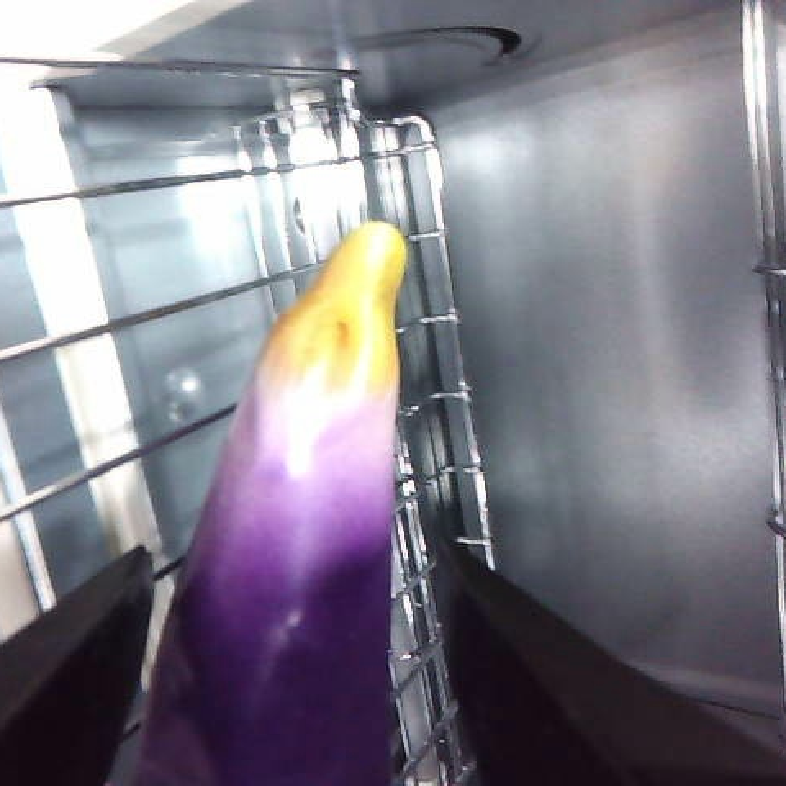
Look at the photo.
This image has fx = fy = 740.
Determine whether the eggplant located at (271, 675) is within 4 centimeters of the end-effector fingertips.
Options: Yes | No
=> Yes
